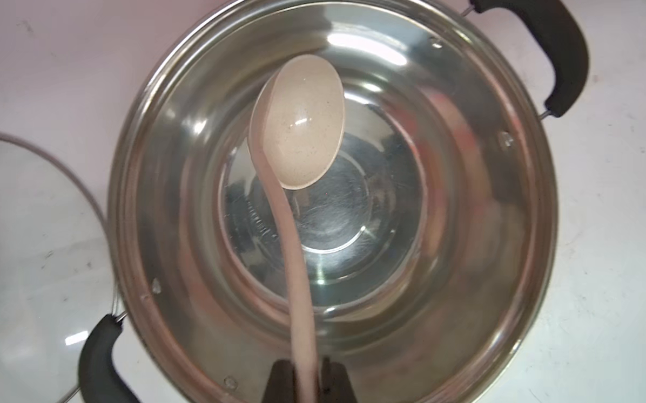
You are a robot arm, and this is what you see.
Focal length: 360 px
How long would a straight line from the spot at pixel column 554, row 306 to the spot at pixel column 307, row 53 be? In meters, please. About 0.310 meters, straight-line.
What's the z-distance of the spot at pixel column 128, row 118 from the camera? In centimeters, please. About 20.6 centimeters from the camera.
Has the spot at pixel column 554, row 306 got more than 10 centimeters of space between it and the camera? yes
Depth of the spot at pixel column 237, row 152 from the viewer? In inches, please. It's about 12.1 inches away.
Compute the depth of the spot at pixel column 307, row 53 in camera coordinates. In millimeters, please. It's about 246 millimeters away.
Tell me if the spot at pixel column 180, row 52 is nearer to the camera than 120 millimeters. no
